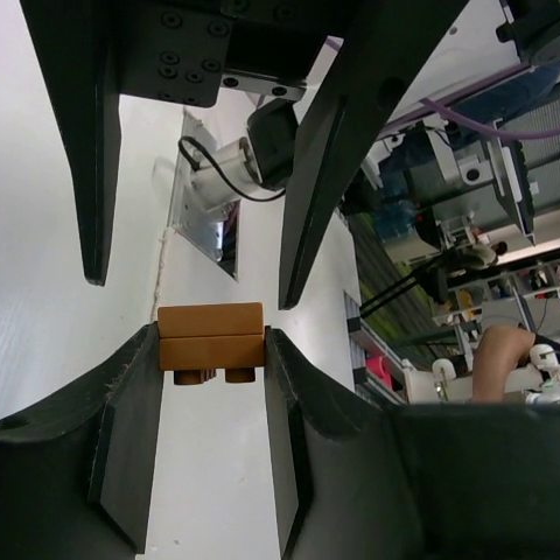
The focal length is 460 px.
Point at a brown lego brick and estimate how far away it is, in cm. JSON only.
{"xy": [225, 320], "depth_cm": 13.7}
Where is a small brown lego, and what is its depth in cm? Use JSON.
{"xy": [204, 338], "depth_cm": 13.6}
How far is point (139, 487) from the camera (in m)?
0.105
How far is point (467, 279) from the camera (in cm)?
399.5
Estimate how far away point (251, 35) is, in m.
0.159
